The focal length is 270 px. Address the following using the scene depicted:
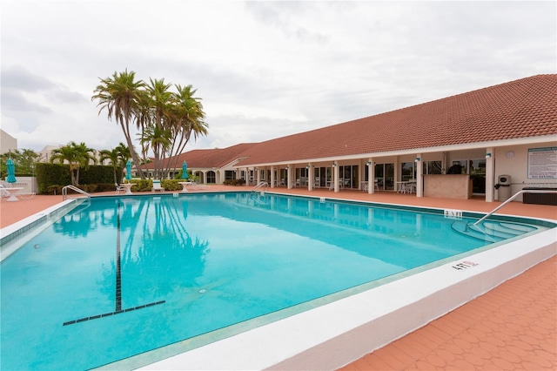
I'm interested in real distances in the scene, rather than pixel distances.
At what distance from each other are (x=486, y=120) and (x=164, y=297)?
1507 centimetres

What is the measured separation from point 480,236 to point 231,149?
3799 cm

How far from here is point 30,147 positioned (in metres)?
42.1

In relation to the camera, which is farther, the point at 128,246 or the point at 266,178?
the point at 266,178

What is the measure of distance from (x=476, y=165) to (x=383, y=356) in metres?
15.7

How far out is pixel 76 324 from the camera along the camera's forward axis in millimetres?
3260

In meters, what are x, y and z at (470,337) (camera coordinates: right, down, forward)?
(1.61, 1.28, 2.26)

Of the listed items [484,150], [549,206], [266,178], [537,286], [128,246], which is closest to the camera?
[537,286]

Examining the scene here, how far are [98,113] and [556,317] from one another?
97.6 feet

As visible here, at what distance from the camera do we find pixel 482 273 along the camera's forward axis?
3.07 metres

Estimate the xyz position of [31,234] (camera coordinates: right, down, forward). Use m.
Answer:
(-7.27, 1.45, 7.92)

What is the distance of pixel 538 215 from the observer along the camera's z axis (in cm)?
839

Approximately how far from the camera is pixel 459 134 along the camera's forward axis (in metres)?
12.8

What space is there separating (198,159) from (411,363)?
40738 millimetres

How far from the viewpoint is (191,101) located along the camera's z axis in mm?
28000

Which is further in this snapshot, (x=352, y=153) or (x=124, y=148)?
(x=124, y=148)

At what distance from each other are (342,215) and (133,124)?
25.0 metres

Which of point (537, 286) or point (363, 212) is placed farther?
point (363, 212)

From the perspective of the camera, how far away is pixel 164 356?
1932mm

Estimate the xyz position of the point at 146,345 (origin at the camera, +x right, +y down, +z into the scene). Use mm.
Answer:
(-1399, 1694, 2854)

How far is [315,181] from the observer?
25391 millimetres

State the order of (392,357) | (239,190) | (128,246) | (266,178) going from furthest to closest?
1. (266,178)
2. (239,190)
3. (128,246)
4. (392,357)

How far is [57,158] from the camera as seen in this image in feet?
64.4
